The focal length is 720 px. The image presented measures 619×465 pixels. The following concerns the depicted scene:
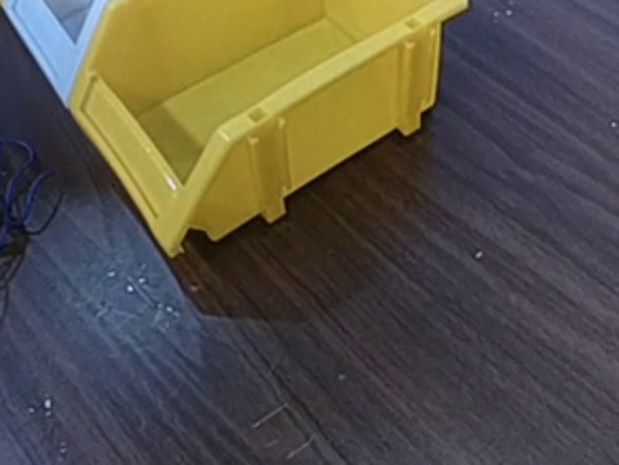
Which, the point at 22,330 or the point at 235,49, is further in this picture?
the point at 235,49

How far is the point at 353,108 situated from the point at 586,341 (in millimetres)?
154

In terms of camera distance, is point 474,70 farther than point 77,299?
Yes

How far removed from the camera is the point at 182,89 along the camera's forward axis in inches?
15.96

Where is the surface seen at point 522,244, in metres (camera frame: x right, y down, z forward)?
(0.104, 0.007, 0.339)

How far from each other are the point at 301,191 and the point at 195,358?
10.3 cm

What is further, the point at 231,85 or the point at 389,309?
the point at 231,85

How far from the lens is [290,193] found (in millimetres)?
353

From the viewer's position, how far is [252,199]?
332 mm

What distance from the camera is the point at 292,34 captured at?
429mm

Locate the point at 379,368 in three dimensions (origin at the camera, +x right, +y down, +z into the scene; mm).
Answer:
(30, 60, 309)

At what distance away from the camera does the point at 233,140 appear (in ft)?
0.940

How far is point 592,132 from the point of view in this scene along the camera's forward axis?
0.376 metres

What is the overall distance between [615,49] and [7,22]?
1.359ft

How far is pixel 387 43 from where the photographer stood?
1.023 feet

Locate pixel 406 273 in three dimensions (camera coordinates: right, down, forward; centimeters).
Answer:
(4.5, 1.9, 33.5)

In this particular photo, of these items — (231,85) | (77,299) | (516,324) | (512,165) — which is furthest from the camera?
(231,85)

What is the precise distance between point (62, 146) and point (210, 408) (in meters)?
0.183

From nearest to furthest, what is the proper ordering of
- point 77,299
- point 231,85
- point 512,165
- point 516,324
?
point 516,324 < point 77,299 < point 512,165 < point 231,85

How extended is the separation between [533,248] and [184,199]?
0.167m

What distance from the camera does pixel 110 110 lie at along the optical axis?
34.5cm

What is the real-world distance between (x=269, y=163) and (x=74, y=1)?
0.757 ft

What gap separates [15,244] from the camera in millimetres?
357
